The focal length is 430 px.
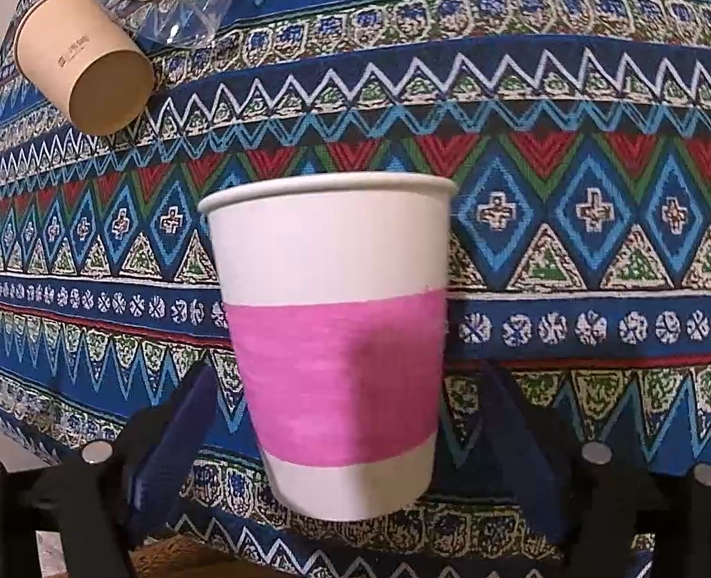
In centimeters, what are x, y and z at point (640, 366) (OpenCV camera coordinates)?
(10.3, 3.0, 12.7)

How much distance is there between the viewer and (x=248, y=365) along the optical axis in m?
0.107

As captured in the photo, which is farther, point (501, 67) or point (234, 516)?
point (234, 516)

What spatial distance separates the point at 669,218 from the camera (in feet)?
0.407

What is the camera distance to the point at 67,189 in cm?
21.7

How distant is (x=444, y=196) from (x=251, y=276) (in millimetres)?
51

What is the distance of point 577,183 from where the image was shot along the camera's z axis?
5.33 inches

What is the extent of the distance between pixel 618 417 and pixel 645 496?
0.248 ft

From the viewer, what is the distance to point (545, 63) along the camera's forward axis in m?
0.139

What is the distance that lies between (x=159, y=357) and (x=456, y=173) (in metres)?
0.157

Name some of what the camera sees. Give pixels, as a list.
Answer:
- pink band [336, 341]

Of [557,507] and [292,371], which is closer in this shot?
[557,507]

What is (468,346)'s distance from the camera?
0.481ft

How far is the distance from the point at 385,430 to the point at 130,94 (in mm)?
199

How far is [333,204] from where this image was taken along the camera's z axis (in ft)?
0.294

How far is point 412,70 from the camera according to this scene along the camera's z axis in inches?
6.10

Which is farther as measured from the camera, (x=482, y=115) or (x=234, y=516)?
(x=234, y=516)

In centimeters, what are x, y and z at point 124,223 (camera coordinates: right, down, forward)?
(-12.1, -3.3, 19.7)
